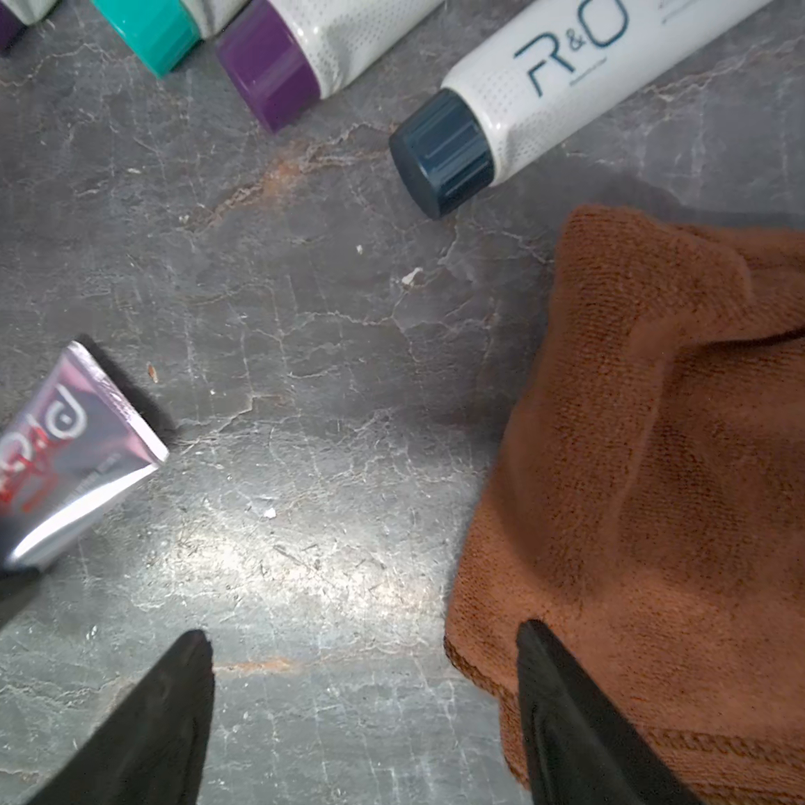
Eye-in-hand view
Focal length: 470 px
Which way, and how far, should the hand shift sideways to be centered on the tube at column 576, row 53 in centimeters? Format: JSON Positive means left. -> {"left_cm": -5.4}
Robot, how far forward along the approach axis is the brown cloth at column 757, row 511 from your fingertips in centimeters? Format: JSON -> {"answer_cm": 4.3}
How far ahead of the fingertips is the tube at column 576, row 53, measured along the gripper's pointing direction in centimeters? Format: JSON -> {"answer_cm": 8.3}
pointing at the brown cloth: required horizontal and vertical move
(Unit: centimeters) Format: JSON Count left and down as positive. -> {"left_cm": -11.0, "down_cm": -0.5}
